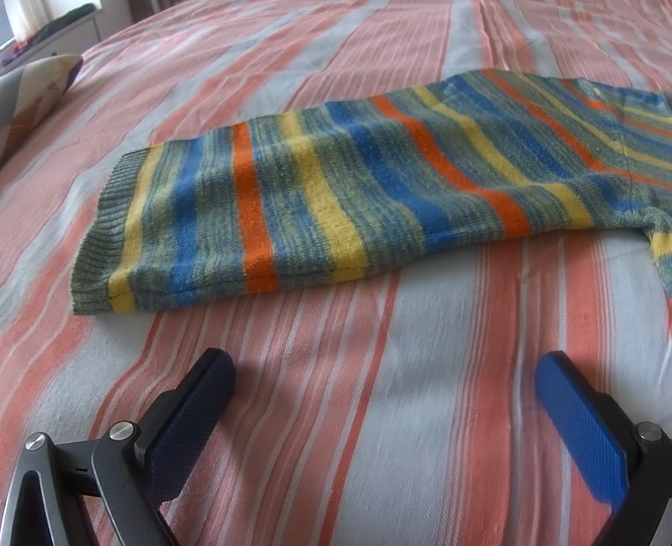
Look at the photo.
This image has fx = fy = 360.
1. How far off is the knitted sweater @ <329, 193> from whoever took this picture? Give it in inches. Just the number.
5.3
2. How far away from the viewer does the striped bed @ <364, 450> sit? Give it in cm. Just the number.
8.1
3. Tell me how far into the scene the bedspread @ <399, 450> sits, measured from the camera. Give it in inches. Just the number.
3.1
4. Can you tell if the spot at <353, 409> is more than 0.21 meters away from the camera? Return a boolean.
False
